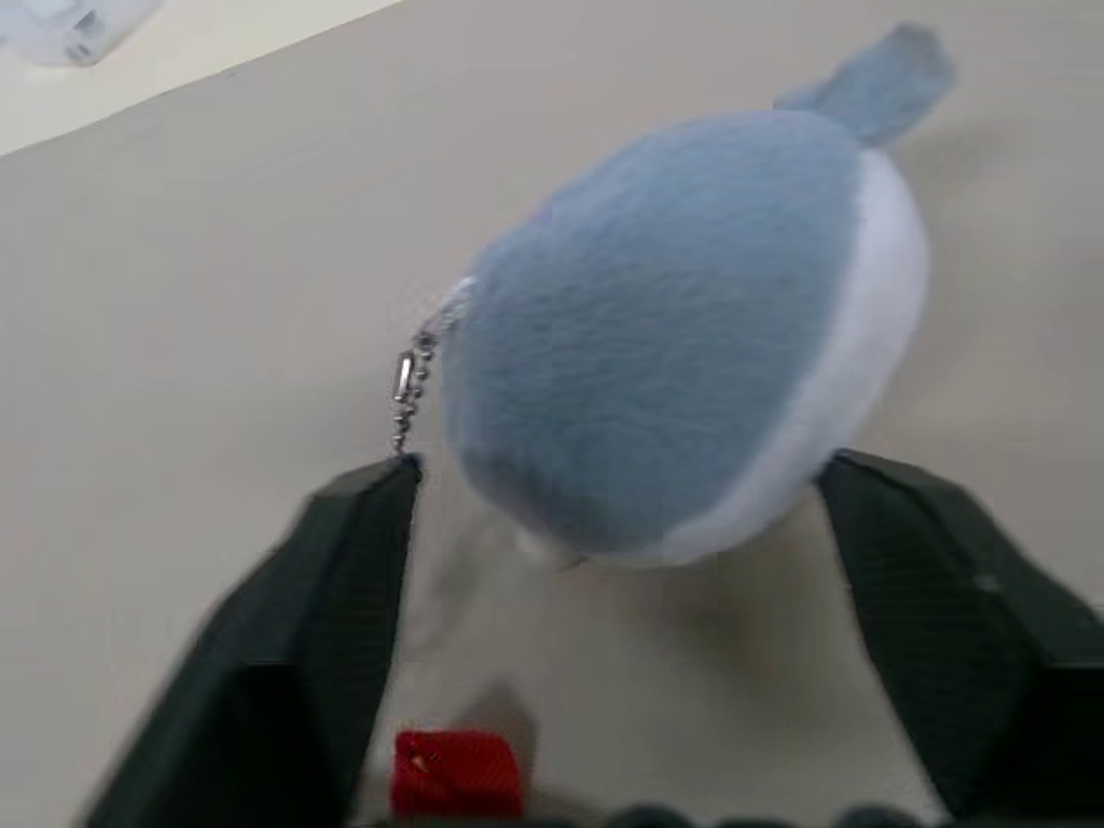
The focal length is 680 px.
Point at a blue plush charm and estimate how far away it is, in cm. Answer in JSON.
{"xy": [668, 345], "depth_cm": 9.3}
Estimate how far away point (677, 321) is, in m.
0.093
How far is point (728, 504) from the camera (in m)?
0.097
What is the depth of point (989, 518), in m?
0.075
